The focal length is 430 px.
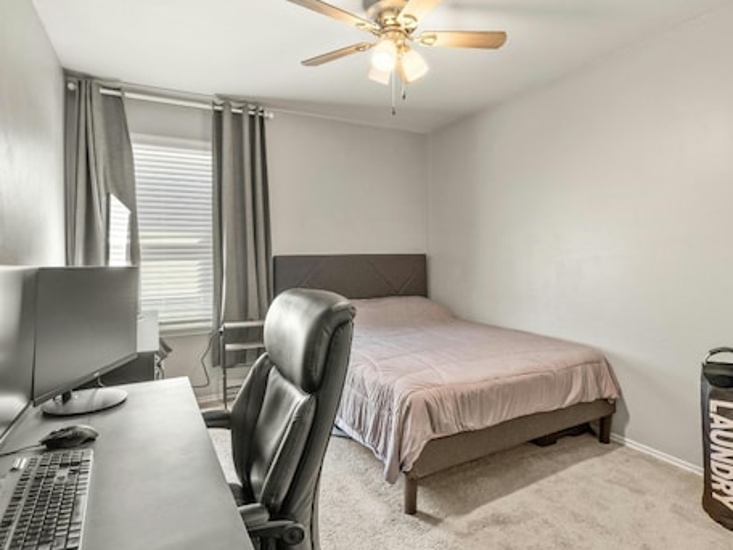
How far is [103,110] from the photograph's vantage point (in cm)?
335

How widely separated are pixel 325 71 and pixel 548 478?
9.86ft

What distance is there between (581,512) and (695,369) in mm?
1064

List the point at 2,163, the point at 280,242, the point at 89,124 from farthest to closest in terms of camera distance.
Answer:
the point at 280,242, the point at 89,124, the point at 2,163

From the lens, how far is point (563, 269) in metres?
3.16

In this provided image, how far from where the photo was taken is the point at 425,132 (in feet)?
15.4

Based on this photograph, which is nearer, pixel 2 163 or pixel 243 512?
pixel 243 512

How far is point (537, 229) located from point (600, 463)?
67.0 inches

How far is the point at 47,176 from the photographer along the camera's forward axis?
2.63m

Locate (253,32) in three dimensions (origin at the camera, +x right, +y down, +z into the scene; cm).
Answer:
(-66, -143, 256)

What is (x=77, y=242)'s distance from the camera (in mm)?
3273

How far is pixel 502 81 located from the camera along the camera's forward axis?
3.17 m

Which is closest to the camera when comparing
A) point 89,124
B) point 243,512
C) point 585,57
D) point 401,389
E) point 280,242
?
point 243,512

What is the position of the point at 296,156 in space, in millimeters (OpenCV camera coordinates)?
(-636, -1112, 4079)

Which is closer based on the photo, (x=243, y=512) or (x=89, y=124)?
(x=243, y=512)

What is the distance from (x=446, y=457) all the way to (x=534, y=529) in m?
0.50

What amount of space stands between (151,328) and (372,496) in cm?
177

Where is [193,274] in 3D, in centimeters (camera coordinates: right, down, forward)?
(-145, -2, 382)

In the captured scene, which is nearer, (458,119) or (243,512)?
(243,512)

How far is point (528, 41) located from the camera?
8.36 ft

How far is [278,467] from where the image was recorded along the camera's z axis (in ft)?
3.63

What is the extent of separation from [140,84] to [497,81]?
2752mm

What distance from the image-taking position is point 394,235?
458 cm
